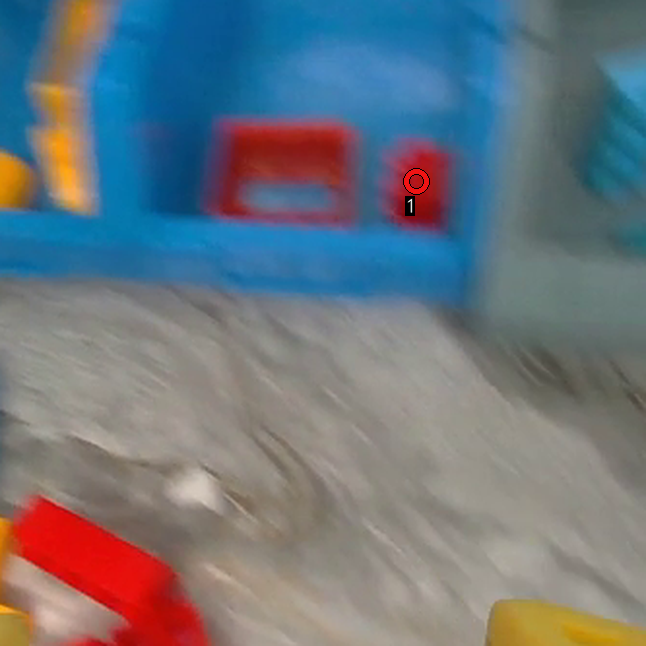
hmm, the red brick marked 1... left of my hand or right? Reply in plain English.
The red brick marked 1 lies to the gripper's right.

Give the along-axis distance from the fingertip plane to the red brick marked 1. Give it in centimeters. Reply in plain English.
Only counting the approach direction, the red brick marked 1 is forward of the fingertip plane by 28.3 cm.

